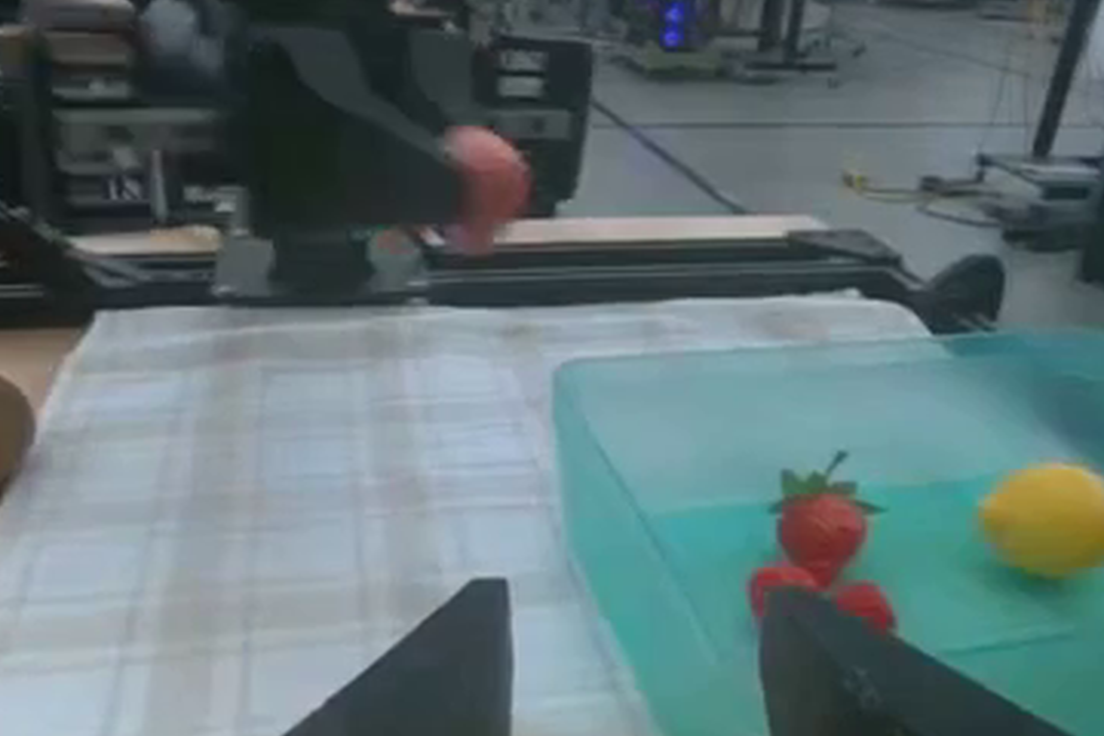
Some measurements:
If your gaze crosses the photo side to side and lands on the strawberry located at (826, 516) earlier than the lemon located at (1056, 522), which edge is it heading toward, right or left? Right
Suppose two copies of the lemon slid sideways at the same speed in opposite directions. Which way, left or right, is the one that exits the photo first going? Right
